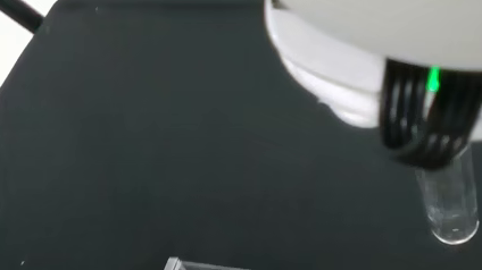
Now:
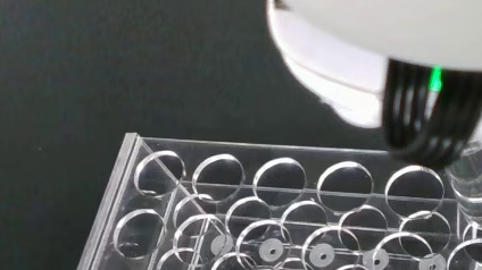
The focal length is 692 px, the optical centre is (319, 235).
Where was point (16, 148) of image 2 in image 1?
[58, 254]
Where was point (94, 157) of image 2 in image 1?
[126, 266]
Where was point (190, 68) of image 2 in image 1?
[212, 198]
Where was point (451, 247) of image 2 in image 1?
out of view
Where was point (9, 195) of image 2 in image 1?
out of view
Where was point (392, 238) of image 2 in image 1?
out of view
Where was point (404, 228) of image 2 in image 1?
out of view
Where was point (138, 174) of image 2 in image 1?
out of view
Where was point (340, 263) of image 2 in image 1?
out of view
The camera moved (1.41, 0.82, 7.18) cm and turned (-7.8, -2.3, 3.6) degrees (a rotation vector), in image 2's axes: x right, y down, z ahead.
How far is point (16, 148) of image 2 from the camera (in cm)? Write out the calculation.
Match in image 1: (58, 254)
Lens distortion: small
Without the rotation = (58, 254) rotated by (7.8, 2.3, -3.6) degrees = (87, 175)
Shift in x = 87 - 16 = 71 px
Pixels from centre = 87 - 319 = -232 px
Depth = (focal length * move right - pixels from centre * move ahead) / shift = (692 * 1.41 - (-232) * 7.18) / 71 = (975.72 - (-1665.76)) / 71 = 2641.48 / 71 = 37.2 cm
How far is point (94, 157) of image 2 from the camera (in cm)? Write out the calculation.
Match in image 1: (126, 266)
Lens distortion: small
Without the rotation = (126, 266) rotated by (7.8, 2.3, -3.6) degrees = (155, 183)
Shift in x = 155 - 94 = 61 px
Pixels from centre = 155 - 319 = -164 px
Depth = (focal length * move right - pixels from centre * move ahead) / shift = (692 * 1.41 - (-164) * 7.18) / 61 = (975.72 - (-1177.52)) / 61 = 2153.24 / 61 = 35.3 cm
